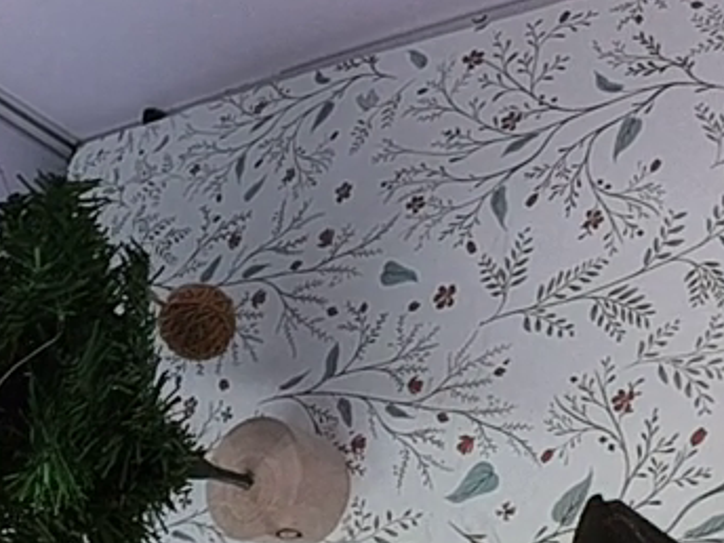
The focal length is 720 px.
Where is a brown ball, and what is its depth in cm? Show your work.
Position in the image: (198, 320)
Edge pixels: (197, 285), (197, 360)
Size in pixels = 360 - 285 = 75 px
Real size ≈ 5.2 cm
Depth = focal length × real size / size in pixels = 720 × 5.2 / 75 = 49.9 cm
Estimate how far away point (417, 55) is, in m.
0.580
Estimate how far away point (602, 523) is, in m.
0.090
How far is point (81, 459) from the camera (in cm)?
27.7
